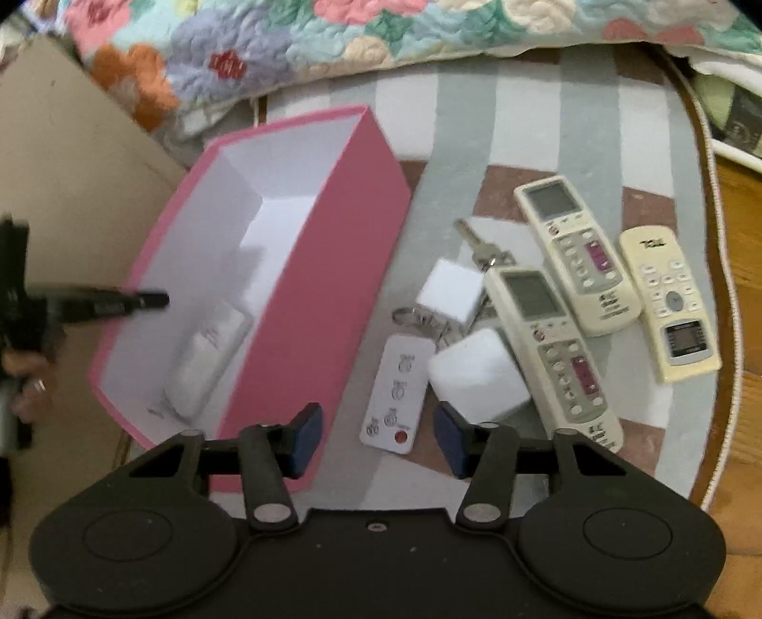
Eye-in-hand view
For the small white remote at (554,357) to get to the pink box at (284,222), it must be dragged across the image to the left.
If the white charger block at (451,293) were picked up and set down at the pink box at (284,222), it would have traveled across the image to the left.
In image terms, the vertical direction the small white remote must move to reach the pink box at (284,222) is up.
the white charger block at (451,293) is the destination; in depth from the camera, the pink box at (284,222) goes closer
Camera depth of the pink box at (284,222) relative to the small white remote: farther.
